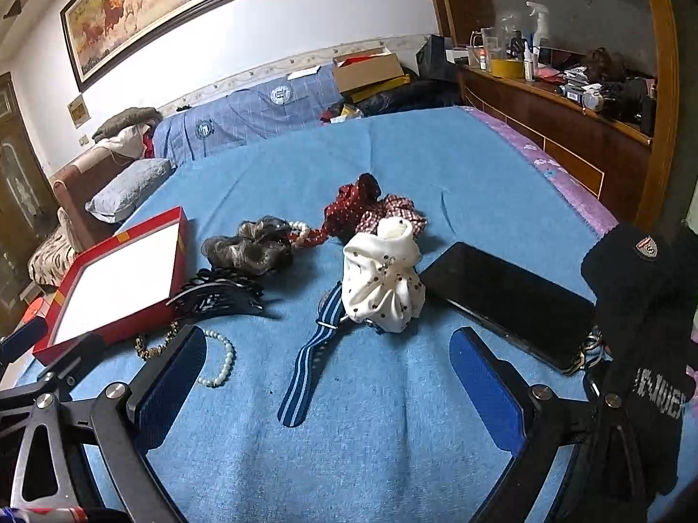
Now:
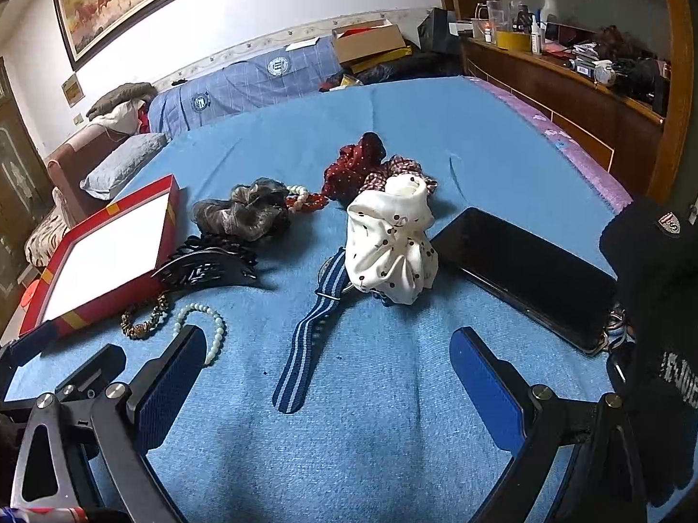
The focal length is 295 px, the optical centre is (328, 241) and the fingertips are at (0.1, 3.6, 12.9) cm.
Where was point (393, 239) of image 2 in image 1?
[383, 276]
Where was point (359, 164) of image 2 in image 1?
[355, 203]
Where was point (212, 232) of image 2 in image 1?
[222, 266]
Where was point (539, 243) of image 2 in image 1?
[521, 274]
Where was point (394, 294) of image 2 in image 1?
[384, 323]
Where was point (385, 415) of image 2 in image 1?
[375, 428]
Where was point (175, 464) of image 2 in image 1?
[187, 473]
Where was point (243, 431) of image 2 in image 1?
[251, 443]
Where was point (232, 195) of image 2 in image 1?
[239, 230]
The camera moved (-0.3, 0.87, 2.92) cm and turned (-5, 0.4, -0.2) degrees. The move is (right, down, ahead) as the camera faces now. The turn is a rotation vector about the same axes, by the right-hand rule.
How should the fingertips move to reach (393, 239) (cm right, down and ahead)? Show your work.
Same point in image 1: (383, 276)
Lens distortion: small
With the camera's turn undone = (383, 276) rotated by (5, -0.4, 0.2) degrees = (380, 250)
Shift in x = 380 - 393 = -13 px
Pixels from centre = 380 - 328 = 52 px
Depth = (focal length · move right - pixels from centre · move ahead) / shift = (295 · (-0.3) - 52 · 2.92) / (-13) = (-88.5 - 151.84) / (-13) = -240.34 / (-13) = 18.5 cm
Right of the camera = (x - centre x) · depth / focal length = (393 - 328) · 18.5 / 295 = 4.1 cm
Down from the camera = (y - centre y) · depth / focal length = (239 - 241) · 18.5 / 295 = -0.1 cm
From the fingertips = (right, down, depth) - fingertips = (4.1, -0.1, 18.5) - (0.1, 3.6, 12.9) = (4.0, -3.7, 5.6) cm
Is that point where the fingertips would close? no
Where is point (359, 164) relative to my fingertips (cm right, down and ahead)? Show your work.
Same point in image 1: (355, 203)
Lens distortion: too large to triangulate
Depth by eye ≈ 29.5 cm
Right of the camera ≈ 3.2 cm
Down from the camera ≈ -8.0 cm
From the fingertips = (right, down, depth) - fingertips = (3.2, -8.0, 29.5) - (0.1, 3.6, 12.9) = (3.1, -11.6, 16.6) cm
Is that point where the fingertips would close? no
